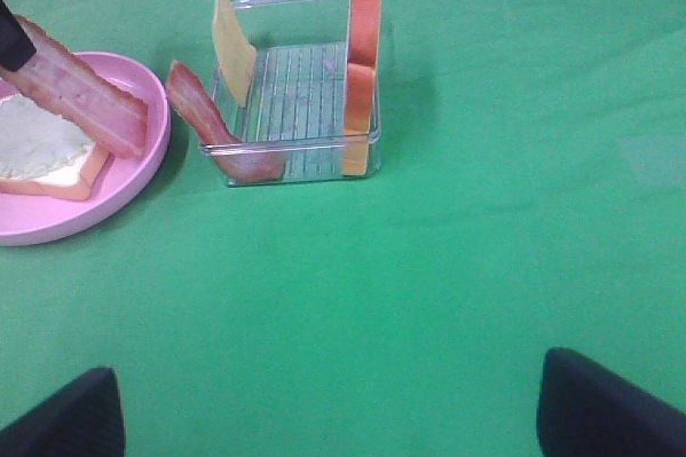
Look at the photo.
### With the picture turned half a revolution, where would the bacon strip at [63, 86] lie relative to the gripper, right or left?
right

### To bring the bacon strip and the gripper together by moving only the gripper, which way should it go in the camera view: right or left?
left

